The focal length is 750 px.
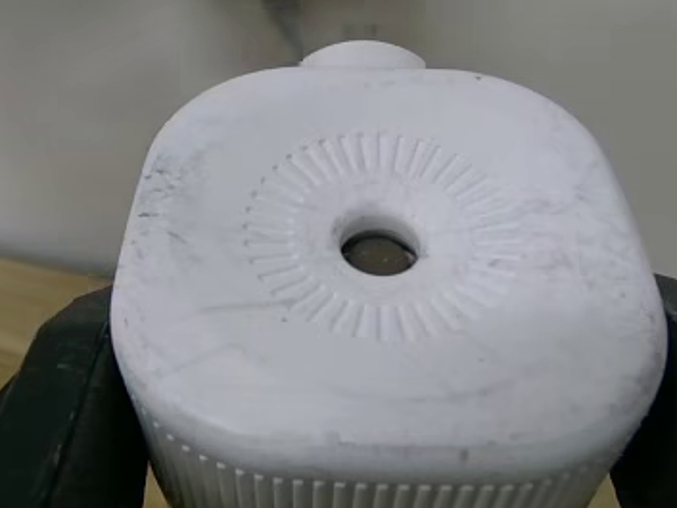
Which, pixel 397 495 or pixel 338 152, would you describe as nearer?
pixel 397 495

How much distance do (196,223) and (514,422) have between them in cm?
3.7

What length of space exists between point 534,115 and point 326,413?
47 mm

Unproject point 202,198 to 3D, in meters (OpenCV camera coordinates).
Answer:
(-0.015, -0.006, 0.081)

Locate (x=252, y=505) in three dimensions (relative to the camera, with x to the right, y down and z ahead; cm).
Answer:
(-0.8, 2.3, 7.0)

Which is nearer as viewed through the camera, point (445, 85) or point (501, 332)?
point (501, 332)

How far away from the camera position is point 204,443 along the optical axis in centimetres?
6.6

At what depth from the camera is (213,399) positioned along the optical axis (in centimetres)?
6.6

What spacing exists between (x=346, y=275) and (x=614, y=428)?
29 mm

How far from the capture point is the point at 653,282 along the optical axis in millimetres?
79

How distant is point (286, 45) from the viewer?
249 mm

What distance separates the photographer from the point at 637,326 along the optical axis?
0.073 meters

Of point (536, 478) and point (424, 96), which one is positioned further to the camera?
point (424, 96)

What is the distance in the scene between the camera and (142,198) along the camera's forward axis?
0.272ft

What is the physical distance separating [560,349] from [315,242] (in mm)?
26

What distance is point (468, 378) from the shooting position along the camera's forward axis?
6.8 cm

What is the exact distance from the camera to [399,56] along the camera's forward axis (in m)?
0.109

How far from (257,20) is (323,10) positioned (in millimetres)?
26

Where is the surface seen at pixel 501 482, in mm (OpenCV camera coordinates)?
(14, 19, 66)

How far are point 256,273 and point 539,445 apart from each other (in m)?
0.031

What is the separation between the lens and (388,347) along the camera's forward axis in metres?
0.070
